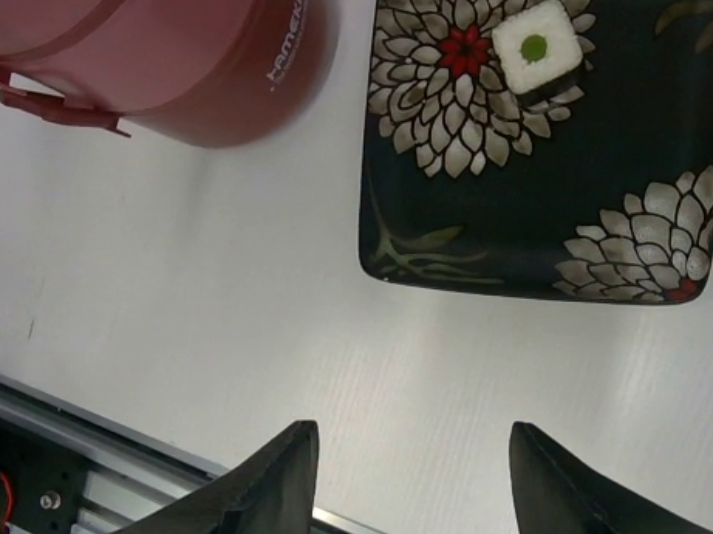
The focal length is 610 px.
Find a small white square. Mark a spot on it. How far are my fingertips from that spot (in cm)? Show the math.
Where the fingertips would meet: pixel (411, 437), depth ~ 14.9 cm
Small white square: pixel (534, 42), depth ~ 31.3 cm
Forward = object depth - fingertip depth = 31.3 - 14.9 = 16.4 cm
Right of the fingertips ~ 6.2 cm
Down from the fingertips ~ -18.3 cm
Distance = sqrt(forward**2 + right**2 + down**2) = sqrt(16.4**2 + 6.2**2 + (-18.3)**2) = 25.3 cm
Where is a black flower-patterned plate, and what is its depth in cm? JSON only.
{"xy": [579, 195], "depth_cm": 33.4}
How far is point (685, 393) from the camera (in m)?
0.335
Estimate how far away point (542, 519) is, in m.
0.114
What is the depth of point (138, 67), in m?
0.263
